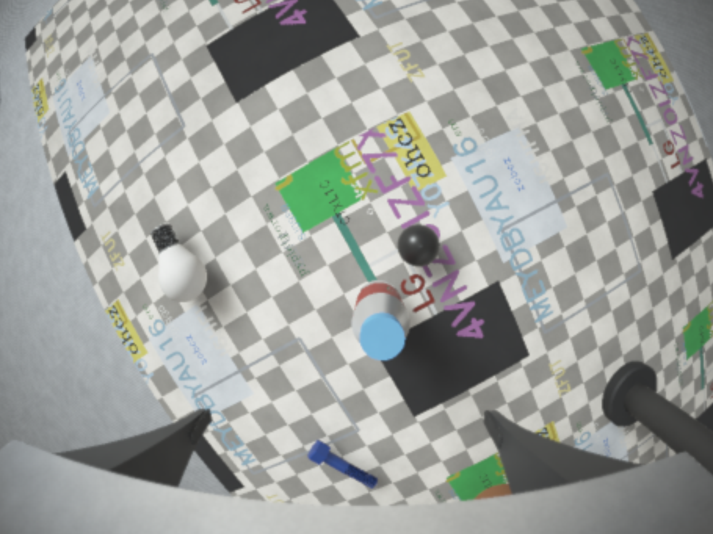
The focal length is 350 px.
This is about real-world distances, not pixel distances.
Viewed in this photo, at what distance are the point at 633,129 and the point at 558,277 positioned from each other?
221 millimetres

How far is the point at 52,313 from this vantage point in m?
1.041

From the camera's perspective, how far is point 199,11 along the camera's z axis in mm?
325

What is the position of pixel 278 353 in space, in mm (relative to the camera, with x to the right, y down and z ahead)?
(-84, 90, 361)

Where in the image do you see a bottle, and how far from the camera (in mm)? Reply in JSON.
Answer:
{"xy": [380, 326], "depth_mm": 227}

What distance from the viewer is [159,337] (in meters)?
0.366

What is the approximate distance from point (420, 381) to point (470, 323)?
82 millimetres

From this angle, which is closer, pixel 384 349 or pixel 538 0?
pixel 384 349

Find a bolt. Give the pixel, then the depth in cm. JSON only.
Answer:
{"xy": [340, 464], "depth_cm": 35.2}

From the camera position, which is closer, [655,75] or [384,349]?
[384,349]

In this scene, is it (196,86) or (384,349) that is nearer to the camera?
(384,349)

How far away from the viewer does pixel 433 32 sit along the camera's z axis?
1.047 feet

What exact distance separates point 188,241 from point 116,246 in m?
0.106

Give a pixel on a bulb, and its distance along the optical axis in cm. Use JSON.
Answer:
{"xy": [177, 267], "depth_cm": 30.8}

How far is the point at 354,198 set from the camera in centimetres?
34.1

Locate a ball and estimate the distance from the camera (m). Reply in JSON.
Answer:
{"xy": [419, 245], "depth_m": 0.304}

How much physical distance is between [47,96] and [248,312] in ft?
1.524

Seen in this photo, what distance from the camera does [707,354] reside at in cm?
33.6

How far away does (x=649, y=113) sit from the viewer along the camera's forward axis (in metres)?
0.311

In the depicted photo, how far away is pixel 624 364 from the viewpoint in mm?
345

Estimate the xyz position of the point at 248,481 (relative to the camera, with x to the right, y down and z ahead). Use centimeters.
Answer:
(-14.4, 27.2, 38.1)
